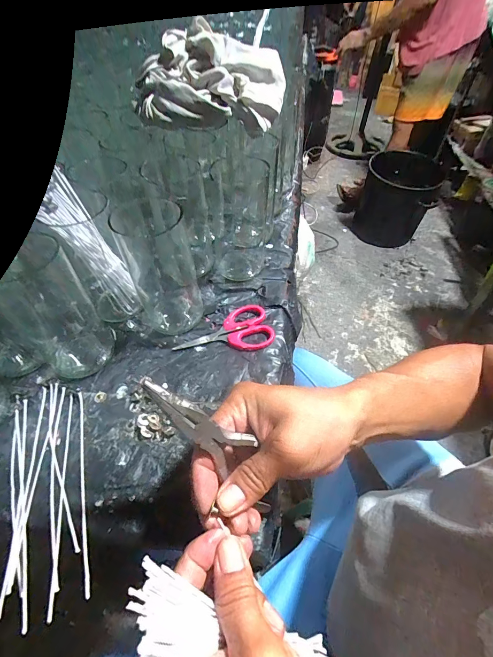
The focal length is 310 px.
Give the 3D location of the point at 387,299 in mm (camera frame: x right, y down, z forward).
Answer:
(648, -134, 1430)

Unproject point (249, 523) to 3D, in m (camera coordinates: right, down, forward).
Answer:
(0.002, 0.137, 0.218)

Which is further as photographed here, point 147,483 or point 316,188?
point 316,188

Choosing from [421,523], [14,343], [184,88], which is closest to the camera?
[421,523]

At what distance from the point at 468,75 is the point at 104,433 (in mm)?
2501

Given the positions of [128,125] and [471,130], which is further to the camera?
[471,130]

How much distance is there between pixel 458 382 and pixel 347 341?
991mm

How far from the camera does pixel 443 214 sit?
5.987 feet

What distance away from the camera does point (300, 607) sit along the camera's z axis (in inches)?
15.03

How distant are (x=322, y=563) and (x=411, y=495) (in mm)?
178

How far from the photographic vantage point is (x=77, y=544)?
0.24 meters

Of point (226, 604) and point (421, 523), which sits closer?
point (226, 604)

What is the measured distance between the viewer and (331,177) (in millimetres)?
2153

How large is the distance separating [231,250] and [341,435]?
0.32 metres

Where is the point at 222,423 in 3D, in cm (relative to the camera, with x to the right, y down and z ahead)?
(-1.7, 6.8, 22.1)

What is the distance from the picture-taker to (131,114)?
0.47m

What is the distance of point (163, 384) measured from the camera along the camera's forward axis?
33.0cm

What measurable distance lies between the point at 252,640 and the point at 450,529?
172 millimetres

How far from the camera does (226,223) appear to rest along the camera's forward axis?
1.507 ft

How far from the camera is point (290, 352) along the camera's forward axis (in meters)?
0.37

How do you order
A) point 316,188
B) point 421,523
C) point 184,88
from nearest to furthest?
point 421,523 → point 184,88 → point 316,188

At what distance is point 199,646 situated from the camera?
15.9 centimetres

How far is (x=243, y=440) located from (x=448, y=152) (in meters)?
2.08
